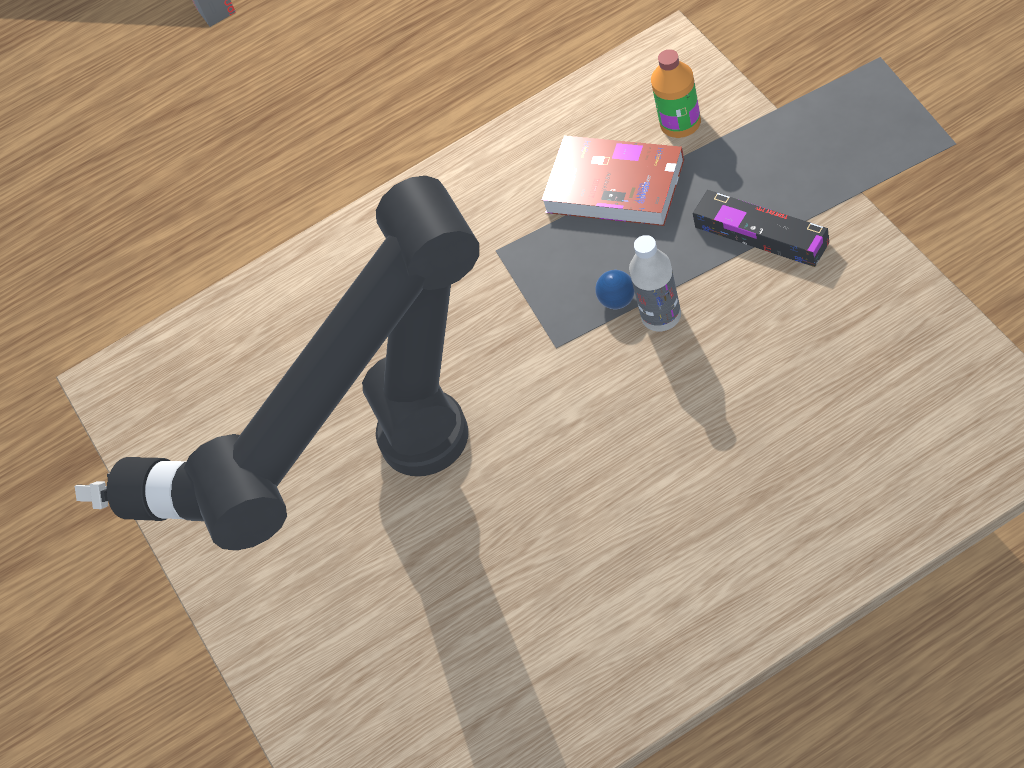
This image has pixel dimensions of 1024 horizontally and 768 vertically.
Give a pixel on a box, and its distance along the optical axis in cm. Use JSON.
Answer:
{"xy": [761, 228], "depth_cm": 271.7}

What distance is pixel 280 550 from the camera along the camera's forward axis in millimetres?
2623

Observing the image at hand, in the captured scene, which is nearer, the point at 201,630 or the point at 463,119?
the point at 201,630

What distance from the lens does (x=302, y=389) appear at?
2309 millimetres

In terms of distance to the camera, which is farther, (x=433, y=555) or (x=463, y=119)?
(x=463, y=119)

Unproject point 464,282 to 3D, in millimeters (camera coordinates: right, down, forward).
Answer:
(-71, -151, 2818)

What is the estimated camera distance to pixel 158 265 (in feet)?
12.832

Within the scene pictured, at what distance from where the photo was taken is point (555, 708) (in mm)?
2409

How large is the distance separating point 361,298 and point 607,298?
494mm

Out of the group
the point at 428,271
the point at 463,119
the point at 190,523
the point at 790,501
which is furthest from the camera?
the point at 463,119

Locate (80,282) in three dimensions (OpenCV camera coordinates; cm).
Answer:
(-89.4, -21.0, 392.8)

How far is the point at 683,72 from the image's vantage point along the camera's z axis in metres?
2.803

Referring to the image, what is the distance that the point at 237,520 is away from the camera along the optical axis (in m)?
2.287

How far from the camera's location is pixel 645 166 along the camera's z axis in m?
2.829

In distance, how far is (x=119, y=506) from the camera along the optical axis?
237.8 cm

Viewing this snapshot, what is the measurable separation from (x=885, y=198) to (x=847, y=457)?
1228 mm

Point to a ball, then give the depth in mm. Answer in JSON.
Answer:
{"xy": [614, 289], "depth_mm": 2690}

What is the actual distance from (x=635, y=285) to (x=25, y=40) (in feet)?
7.451

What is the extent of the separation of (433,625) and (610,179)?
745 millimetres
